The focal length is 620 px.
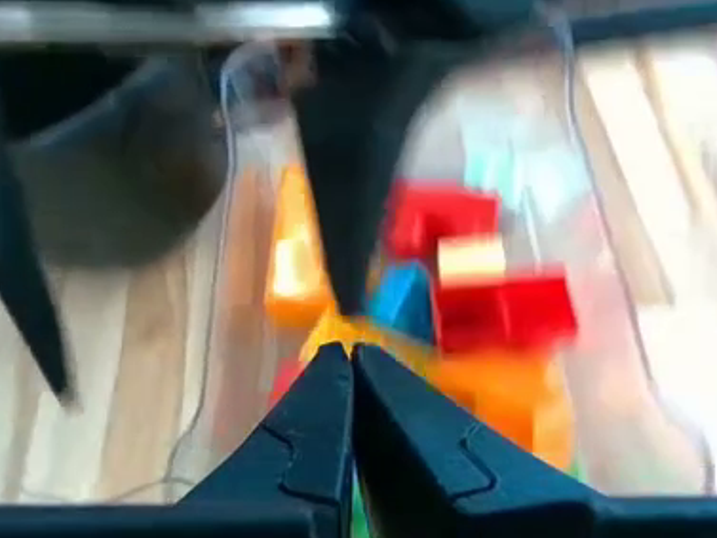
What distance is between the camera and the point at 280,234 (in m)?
0.339

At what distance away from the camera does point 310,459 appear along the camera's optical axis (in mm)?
66

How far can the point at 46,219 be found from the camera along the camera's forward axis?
313mm

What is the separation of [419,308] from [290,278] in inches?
2.70

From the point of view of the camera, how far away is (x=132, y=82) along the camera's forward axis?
10.77 inches

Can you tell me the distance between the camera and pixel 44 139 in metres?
0.263

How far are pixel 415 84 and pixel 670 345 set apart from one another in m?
0.236

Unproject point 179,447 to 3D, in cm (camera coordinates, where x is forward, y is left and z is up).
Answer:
(31.6, 9.4, -9.4)

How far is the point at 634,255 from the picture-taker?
35.5cm

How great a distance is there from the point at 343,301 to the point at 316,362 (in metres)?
0.079

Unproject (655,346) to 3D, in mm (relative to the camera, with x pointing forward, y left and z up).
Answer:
(324, -148, -39)

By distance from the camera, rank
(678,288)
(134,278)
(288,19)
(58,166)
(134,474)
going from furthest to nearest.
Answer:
(134,278), (678,288), (134,474), (58,166), (288,19)

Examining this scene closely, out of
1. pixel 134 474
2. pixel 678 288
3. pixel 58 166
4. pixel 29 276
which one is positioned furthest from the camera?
pixel 678 288

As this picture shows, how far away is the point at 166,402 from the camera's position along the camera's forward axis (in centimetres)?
33.1

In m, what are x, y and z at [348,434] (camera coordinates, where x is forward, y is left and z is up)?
(0.078, 0.001, -0.021)

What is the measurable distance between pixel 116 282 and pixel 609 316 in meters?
0.287

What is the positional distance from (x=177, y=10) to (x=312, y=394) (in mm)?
99

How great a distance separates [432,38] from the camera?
0.515 ft

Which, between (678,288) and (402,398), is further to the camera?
(678,288)

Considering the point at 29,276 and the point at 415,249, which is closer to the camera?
the point at 29,276

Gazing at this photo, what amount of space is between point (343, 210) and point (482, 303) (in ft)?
0.448

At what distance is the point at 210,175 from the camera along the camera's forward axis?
0.360 meters

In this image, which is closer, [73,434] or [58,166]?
[58,166]
